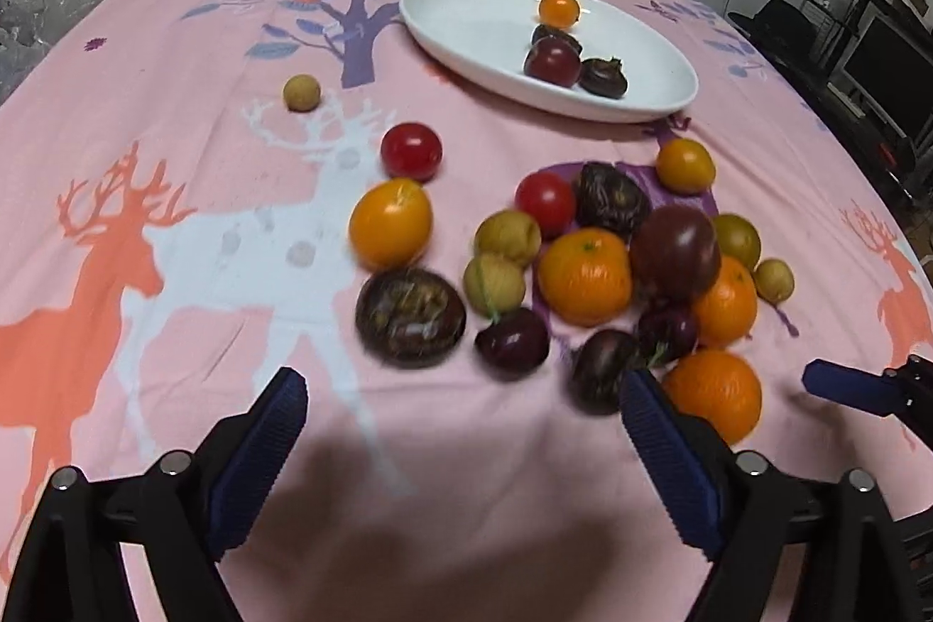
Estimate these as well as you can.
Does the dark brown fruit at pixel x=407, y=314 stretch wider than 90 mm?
Nope
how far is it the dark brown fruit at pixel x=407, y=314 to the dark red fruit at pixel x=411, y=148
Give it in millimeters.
90
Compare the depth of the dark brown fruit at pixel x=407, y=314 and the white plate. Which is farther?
white plate
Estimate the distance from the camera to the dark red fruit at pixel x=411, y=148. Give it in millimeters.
208
